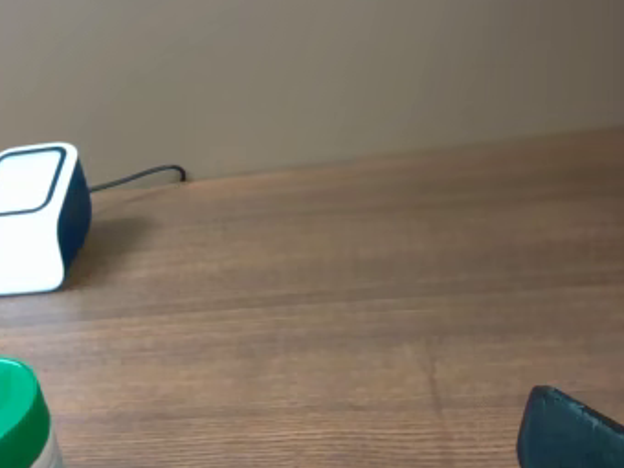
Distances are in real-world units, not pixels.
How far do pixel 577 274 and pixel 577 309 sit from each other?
4.0 cm

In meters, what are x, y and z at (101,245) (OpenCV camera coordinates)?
(-0.194, 0.011, 0.532)

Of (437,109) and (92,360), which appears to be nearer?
(92,360)

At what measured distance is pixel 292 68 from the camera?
581 mm

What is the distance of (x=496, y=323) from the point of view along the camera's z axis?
0.390 metres

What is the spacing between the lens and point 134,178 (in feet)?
2.046

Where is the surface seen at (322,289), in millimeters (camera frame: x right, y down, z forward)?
(6, 39, 440)

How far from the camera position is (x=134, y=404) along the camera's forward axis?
353mm

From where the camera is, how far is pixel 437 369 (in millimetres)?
360

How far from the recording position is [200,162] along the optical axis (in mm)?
625

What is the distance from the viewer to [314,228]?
516 mm

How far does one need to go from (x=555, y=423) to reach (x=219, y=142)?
0.553 meters

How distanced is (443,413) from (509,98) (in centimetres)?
38.1

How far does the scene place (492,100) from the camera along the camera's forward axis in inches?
23.97

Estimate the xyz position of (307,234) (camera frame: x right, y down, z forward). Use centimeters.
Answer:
(-0.5, -0.1, 51.1)

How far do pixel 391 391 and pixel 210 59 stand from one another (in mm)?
371

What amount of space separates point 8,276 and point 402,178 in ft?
1.198

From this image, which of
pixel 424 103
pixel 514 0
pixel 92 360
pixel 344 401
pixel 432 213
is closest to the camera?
pixel 344 401

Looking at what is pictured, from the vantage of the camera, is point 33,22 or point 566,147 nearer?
point 33,22

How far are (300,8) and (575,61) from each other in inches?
10.58

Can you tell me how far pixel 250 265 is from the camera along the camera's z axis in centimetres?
47.6

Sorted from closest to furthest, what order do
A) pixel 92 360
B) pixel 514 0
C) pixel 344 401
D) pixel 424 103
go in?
pixel 344 401 → pixel 92 360 → pixel 514 0 → pixel 424 103

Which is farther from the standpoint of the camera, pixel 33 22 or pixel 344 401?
pixel 33 22
